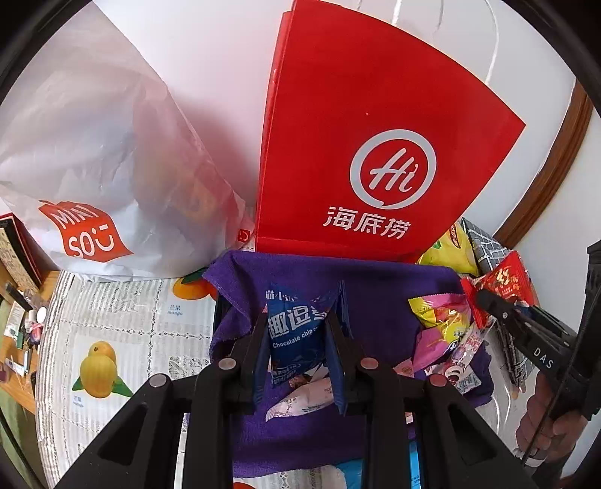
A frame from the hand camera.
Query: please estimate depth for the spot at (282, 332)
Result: Depth: 106mm.
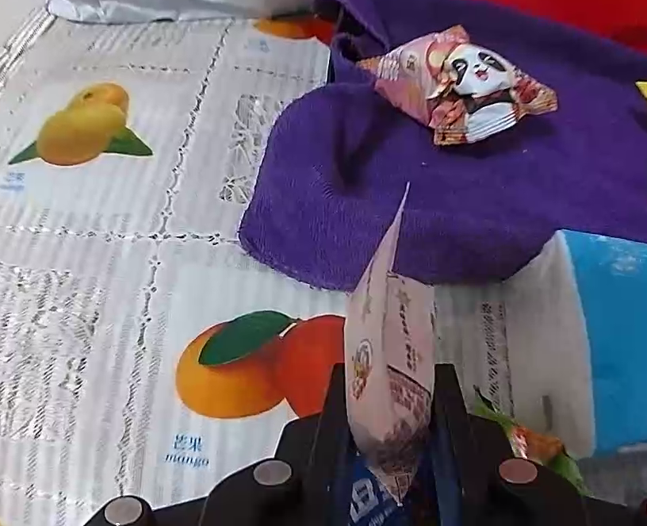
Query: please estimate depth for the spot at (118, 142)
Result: Depth: 245mm.
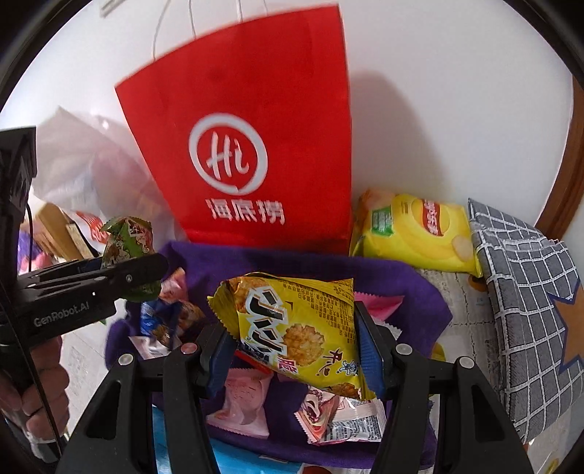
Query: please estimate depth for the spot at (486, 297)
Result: Depth: 210mm.
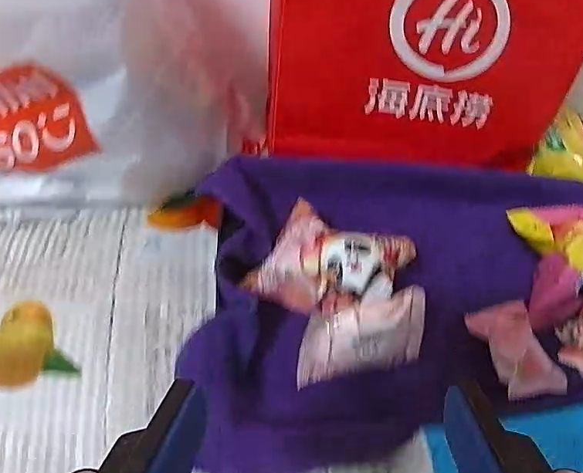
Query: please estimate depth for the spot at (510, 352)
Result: Depth: 266mm.
